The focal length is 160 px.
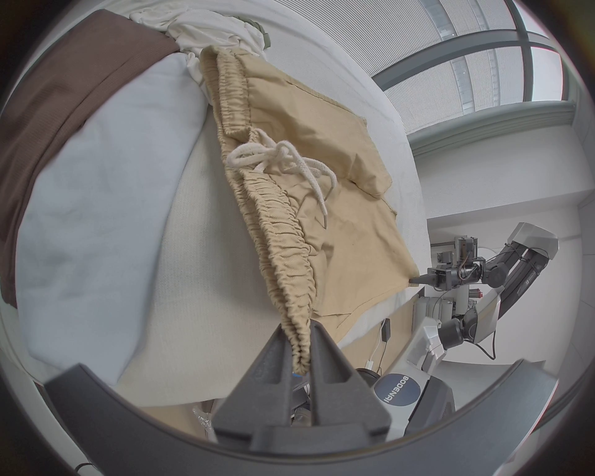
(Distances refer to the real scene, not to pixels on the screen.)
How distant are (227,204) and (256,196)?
8.0 cm

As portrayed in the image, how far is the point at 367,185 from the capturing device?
1.041 feet

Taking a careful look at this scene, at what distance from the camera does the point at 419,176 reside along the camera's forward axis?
1528 mm

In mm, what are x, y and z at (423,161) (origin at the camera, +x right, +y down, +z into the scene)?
(1479, -895, 1463)

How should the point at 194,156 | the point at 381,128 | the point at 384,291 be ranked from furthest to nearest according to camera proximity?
the point at 381,128 > the point at 384,291 > the point at 194,156

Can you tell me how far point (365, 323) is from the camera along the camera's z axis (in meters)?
0.311

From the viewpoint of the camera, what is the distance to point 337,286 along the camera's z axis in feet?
0.770

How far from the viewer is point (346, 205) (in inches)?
11.28

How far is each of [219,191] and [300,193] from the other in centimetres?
9.2

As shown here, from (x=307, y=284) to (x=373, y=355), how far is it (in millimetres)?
1560

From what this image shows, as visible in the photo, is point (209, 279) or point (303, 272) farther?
point (209, 279)

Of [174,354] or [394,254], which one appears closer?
[174,354]

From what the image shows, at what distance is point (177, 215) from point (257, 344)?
161mm

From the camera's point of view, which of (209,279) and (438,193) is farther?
(438,193)

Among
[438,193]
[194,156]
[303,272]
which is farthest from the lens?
[438,193]

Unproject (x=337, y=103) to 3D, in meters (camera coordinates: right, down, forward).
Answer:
(0.104, -0.348, 0.331)

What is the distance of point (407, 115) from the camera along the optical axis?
1.099 meters

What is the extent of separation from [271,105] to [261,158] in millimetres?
104

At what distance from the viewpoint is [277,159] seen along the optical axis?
0.392 feet

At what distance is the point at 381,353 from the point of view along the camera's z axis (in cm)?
120.1

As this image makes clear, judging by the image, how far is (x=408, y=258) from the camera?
1.161 feet

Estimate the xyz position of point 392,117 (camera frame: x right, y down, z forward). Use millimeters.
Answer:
(615, -778, 784)

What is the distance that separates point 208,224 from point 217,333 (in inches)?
4.34
